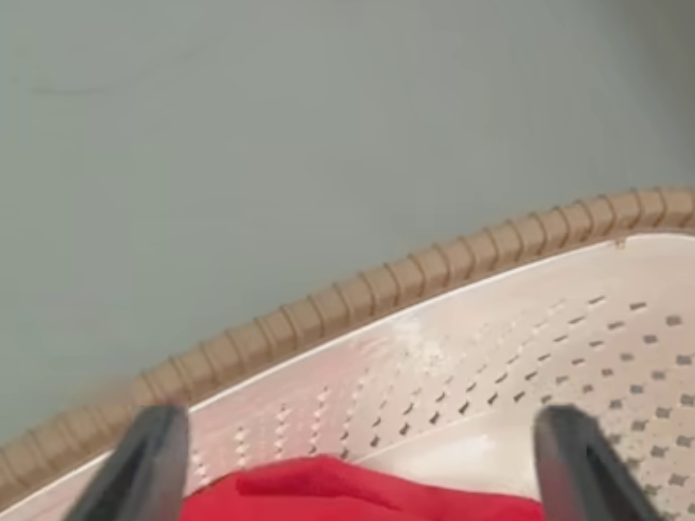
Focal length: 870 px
camera to pixel (0, 150) distance pls
I need it in cm. Answer in JSON. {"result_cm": 37.6}
Give the 3D distance separating pixel (436, 223) and pixel (208, 288). I need it in cm. Answer in JSON. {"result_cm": 10.7}
please estimate depth for pixel (413, 66)
I need it in cm. Answer in JSON. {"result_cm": 42.3}
What distance separates pixel (208, 288) from the camera? I need it in cm. Answer in JSON. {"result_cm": 36.8}
Work out how far pixel (155, 223) is from the camera's viewpoint. I need it in cm. Answer in JSON. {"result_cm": 37.5}
Estimate how far from the lens pixel (649, 6) is. I need it in cm. Answer in JSON. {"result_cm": 45.9}
Less than 63 cm from the camera: is that where pixel (121, 189) is? Answer in JSON. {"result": true}
How far away does pixel (436, 223) sit from the point where this was shot? I need it in cm. Answer in JSON. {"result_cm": 39.6}
